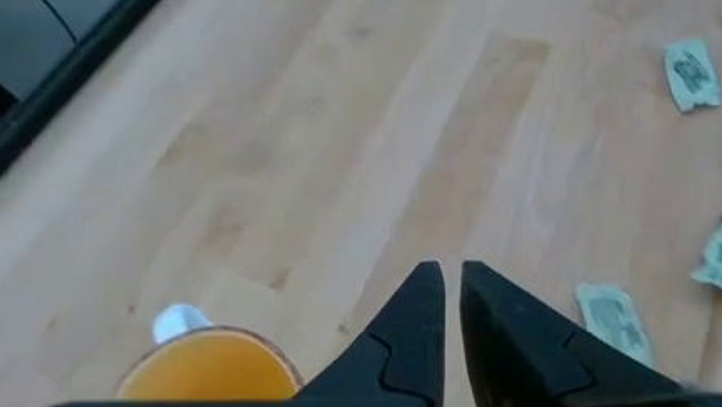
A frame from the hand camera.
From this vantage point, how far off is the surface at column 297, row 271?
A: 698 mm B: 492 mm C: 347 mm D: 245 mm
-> C
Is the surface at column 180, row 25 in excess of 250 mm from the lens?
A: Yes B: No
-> A
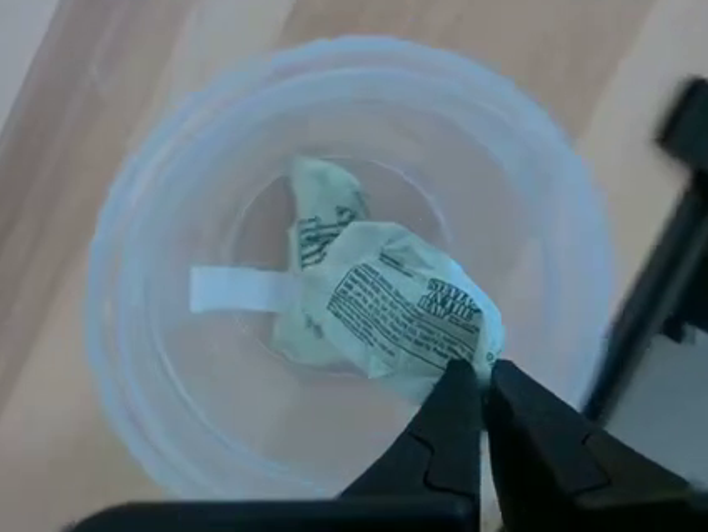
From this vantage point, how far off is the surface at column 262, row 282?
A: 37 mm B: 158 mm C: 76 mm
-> B
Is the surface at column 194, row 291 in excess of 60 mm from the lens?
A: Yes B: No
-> A
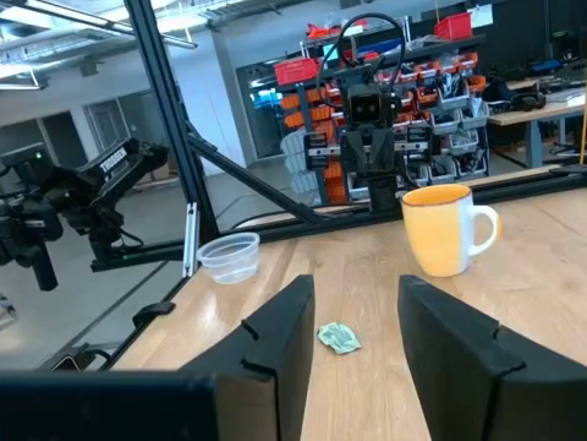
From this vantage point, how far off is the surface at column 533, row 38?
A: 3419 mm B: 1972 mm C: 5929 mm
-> A
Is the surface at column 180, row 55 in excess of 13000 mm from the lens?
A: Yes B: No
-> B
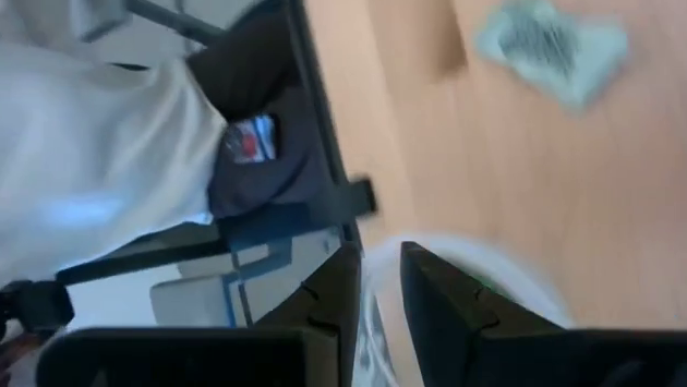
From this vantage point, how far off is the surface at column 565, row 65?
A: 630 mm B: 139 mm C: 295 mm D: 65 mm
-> B
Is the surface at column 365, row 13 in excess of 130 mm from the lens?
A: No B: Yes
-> B
